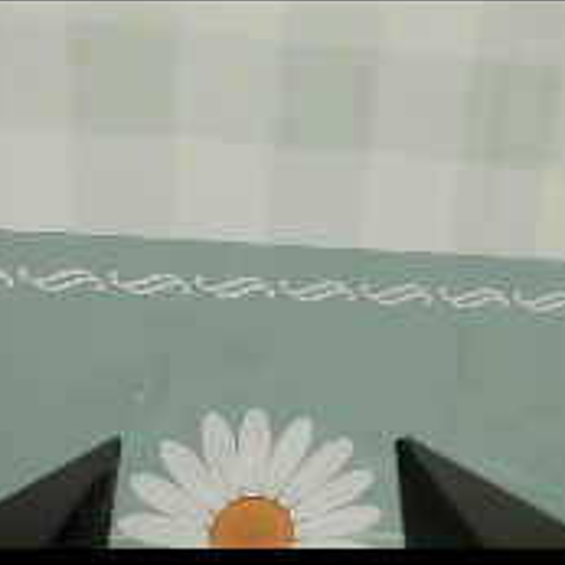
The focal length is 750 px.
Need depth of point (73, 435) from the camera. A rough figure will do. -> Approximately 0.32 m.
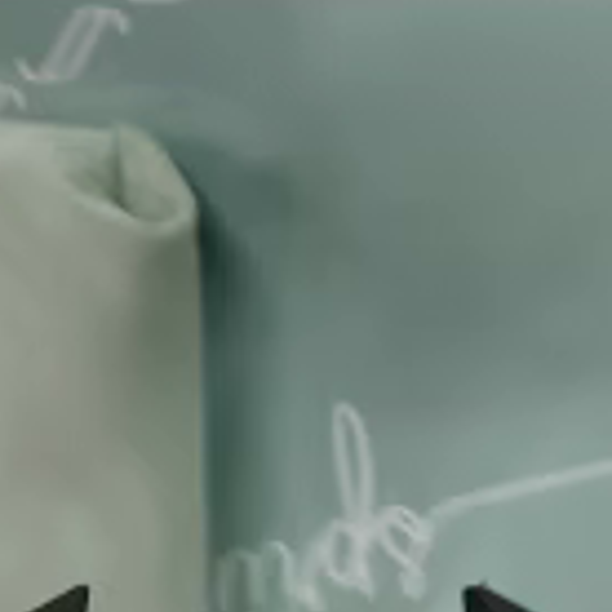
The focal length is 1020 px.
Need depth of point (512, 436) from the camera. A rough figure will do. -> Approximately 0.20 m.
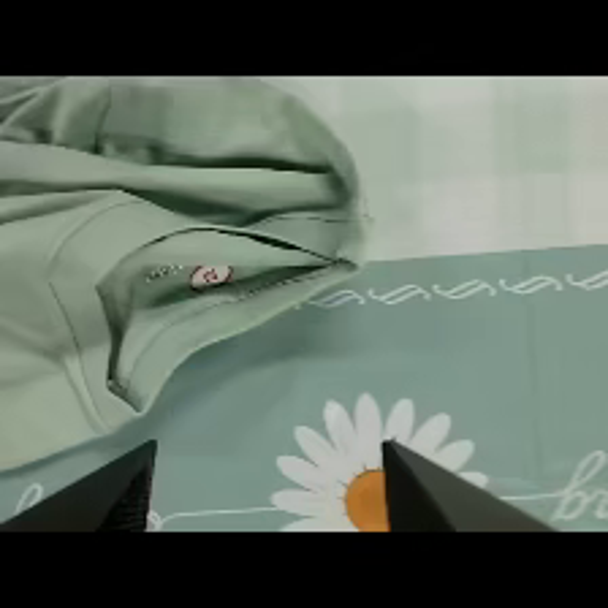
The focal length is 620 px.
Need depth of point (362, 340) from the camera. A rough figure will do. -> Approximately 0.35 m.
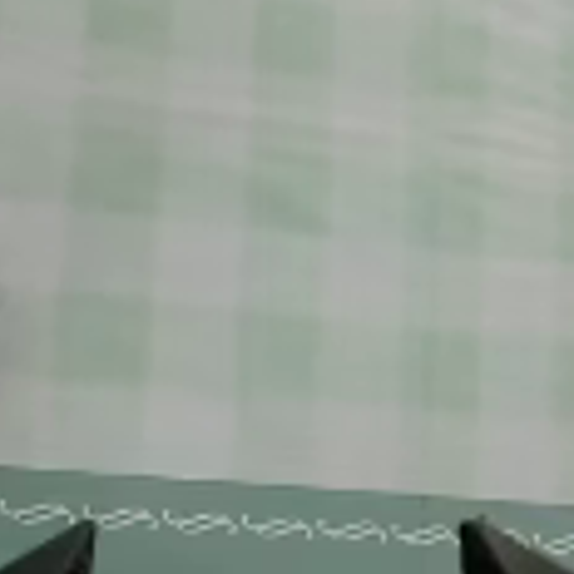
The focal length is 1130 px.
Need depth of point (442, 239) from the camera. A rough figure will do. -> Approximately 0.57 m.
